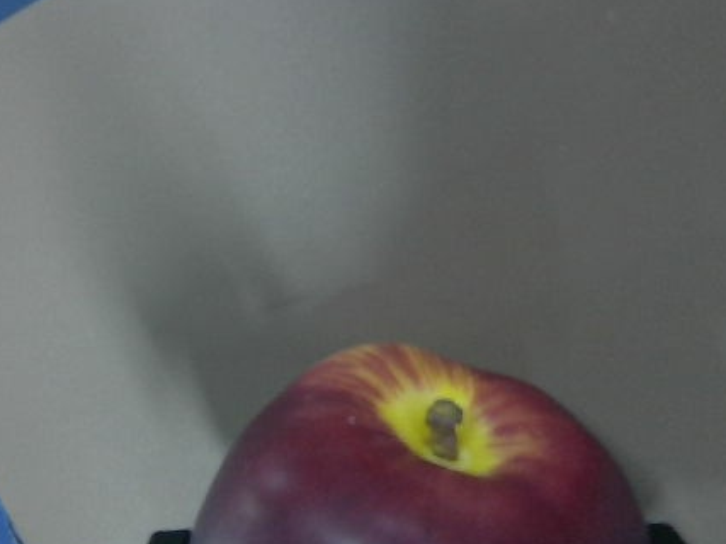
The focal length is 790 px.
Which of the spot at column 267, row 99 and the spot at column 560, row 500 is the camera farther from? It would be the spot at column 267, row 99.
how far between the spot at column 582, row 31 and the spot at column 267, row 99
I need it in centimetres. My estimate is 6.2 cm.
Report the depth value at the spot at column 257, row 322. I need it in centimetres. 17.0 cm or so.
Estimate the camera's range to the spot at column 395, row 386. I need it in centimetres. It's 14.4 cm away.
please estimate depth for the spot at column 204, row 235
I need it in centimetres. Its depth is about 16.8 cm.
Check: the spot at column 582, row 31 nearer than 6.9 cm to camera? no
